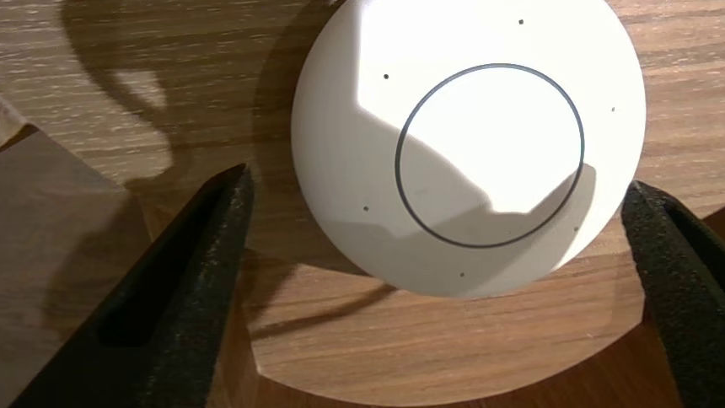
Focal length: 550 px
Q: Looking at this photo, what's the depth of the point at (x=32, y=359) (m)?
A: 0.947
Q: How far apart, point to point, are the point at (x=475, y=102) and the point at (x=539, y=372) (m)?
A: 0.242
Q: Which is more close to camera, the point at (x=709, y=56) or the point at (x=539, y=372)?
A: point at (x=709, y=56)
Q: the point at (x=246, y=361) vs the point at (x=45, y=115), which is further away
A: point at (x=246, y=361)
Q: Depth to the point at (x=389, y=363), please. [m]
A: 0.309
